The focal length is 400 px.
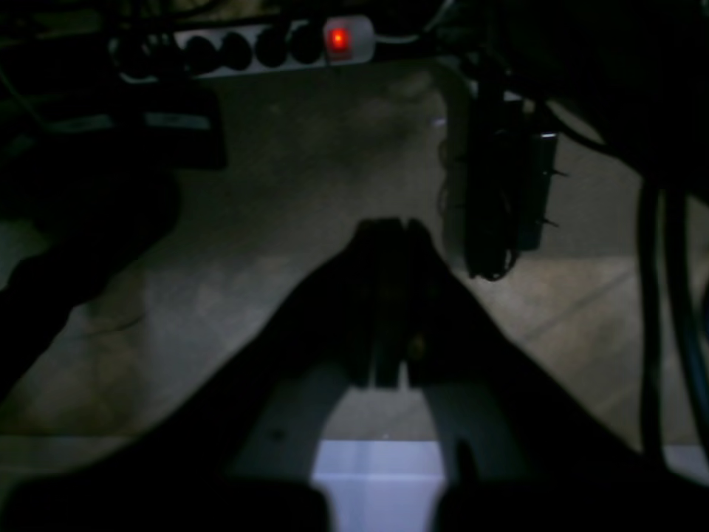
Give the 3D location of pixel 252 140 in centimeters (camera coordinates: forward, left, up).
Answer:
(64.0, 15.7, 19.5)

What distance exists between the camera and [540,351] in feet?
2.731

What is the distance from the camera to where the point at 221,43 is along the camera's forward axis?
460 mm

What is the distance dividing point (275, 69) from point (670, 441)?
1.171 metres

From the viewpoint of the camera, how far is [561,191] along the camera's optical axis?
2.101 feet

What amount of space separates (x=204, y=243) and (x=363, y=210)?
0.998 feet

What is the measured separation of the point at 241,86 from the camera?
0.597 m

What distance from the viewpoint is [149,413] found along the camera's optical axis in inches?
42.22

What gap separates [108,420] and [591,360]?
1.216 meters

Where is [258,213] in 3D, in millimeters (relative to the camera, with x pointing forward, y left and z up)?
(710, 165, 91)

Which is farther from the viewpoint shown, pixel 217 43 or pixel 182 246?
pixel 182 246

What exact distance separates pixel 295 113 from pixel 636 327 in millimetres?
765

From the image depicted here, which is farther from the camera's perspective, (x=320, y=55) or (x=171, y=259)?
(x=171, y=259)

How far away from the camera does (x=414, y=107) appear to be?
22.98 inches

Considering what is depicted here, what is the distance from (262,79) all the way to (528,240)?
462 mm

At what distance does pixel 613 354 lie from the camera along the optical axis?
32.07 inches

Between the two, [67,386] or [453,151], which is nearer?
[453,151]

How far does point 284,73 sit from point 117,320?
643 millimetres

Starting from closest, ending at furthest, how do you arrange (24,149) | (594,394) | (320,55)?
(320,55) < (24,149) < (594,394)

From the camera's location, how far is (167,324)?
884mm

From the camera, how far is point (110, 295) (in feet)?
2.799

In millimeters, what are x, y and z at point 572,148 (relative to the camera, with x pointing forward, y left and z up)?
(603, -339, 183)

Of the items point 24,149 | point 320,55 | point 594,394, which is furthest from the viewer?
point 594,394
